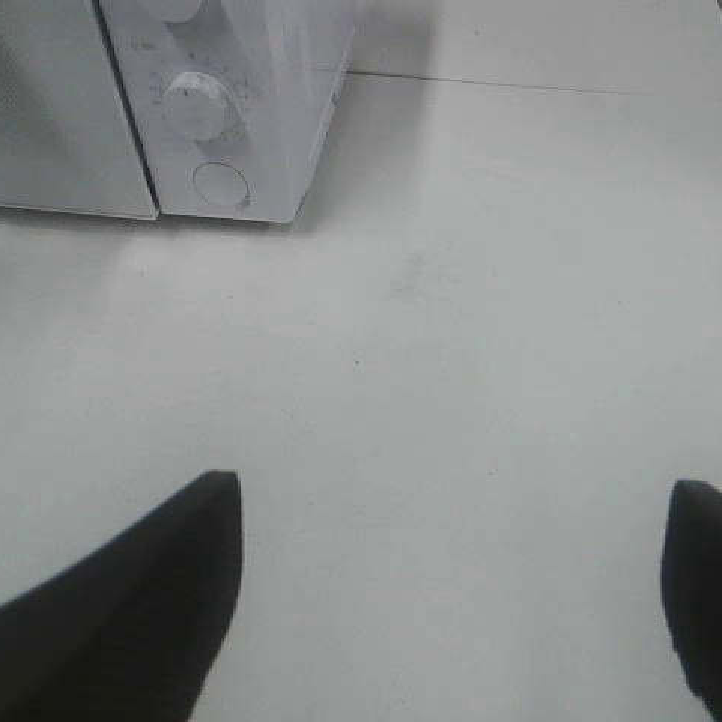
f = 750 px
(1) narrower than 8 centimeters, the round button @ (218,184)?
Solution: Yes.
